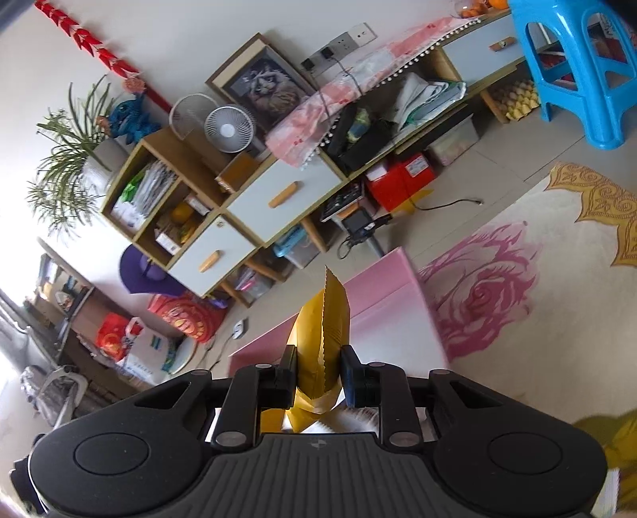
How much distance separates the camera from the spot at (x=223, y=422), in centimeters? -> 6.2 cm
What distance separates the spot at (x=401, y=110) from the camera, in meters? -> 0.822 m
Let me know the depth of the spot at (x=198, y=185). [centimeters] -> 93.4 cm
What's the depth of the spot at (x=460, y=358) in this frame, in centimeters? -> 20.6 cm
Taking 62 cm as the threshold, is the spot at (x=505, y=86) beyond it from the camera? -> yes
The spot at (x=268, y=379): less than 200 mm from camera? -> yes
